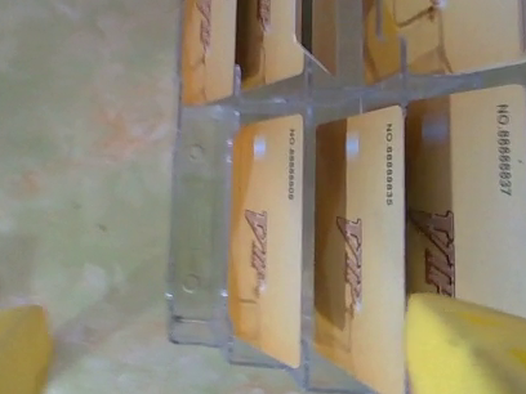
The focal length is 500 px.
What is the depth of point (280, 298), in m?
0.18
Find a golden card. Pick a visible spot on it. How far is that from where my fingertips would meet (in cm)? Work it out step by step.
Where the fingertips would meet: pixel (225, 323), depth ≈ 9.3 cm
Golden card: pixel (360, 151), depth ≈ 17.0 cm
Ahead = object depth − fingertip depth = 17.0 − 9.3 = 7.7 cm
Right of the fingertips ≈ 4.7 cm
Down from the fingertips ≈ -2.8 cm
Total distance = √(ahead² + right² + down²) = √(7.7² + 4.7² + (-2.8)²) = 9.4 cm
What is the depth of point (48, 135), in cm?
25.1
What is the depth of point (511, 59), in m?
0.14
